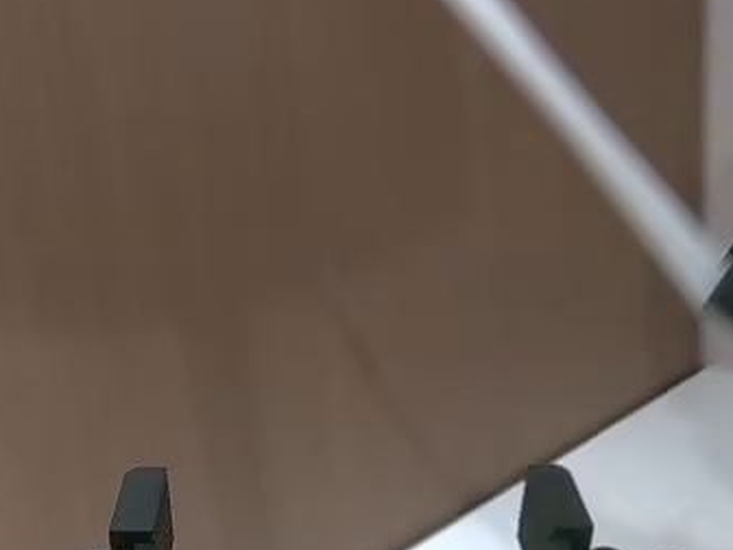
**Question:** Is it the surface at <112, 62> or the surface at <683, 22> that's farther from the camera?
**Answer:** surface at <683, 22>

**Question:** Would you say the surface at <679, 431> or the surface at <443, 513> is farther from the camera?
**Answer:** surface at <679, 431>

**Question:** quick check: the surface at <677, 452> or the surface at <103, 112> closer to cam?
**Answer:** surface at <103, 112>

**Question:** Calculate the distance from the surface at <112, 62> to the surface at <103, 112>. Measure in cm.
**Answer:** 1.9

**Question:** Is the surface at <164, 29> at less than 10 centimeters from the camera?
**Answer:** no

